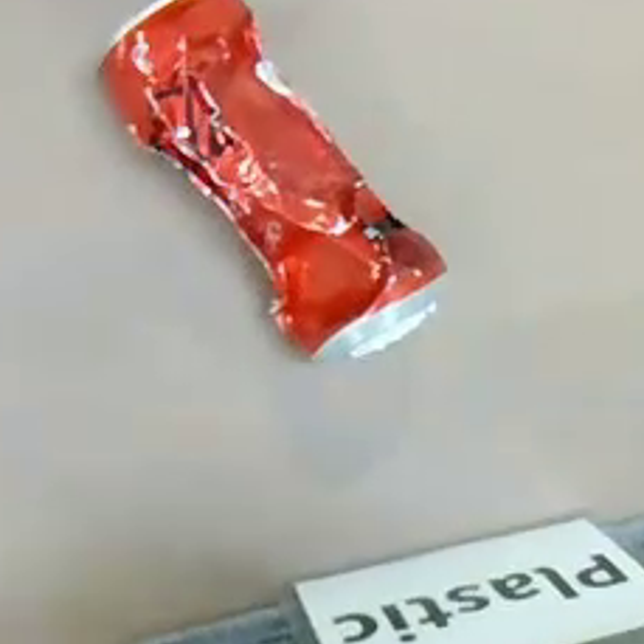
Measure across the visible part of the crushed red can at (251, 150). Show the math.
True size ≈ 12.7 cm
Edges: (144, 11), (397, 338)
Apparent size = √((397 - 144)² + (338 - 11)²) = 413 px
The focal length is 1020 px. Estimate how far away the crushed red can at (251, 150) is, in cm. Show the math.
Distance = focal length × true size / apparent size = 1020 × 12.7 / 413 = 31.4 cm
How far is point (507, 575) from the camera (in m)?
0.328
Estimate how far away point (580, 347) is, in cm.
36.4
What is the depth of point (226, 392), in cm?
33.4
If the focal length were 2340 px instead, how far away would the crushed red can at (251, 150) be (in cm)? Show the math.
Distance = focal length × true size / apparent size = 2340 × 12.7 / 413 = 72.0 cm
